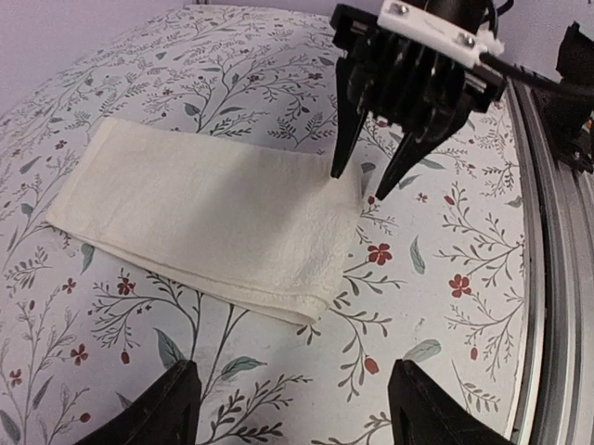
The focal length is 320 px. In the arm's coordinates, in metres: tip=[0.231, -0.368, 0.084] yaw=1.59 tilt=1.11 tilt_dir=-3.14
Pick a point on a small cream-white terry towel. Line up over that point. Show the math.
Small cream-white terry towel: at (251, 224)
Going straight down, the gripper lands at: (290, 399)
Offset right in the image ≈ -0.029 m
Offset up in the image ≈ 0.118 m
Image right, in the arm's axes = (cos(yaw), sin(yaw)) = (cos(1.59), sin(1.59)) = (-0.019, 1.000)
Image up, in the arm's axes = (-sin(yaw), cos(yaw)) = (-1.000, -0.019)
Move = offset right × image right + offset up × image up = -0.029 × (-0.019, 1.000) + 0.118 × (-1.000, -0.019) = (-0.117, -0.031) m
Goal = tip + move = (0.231, -0.368) + (-0.117, -0.031) = (0.114, -0.399) m
Length of the move = √((-0.117)² + (-0.031)²) = 0.121 m
Lined up before moving (within 0.02 m)? 0.121 ≥ 0.02, so no
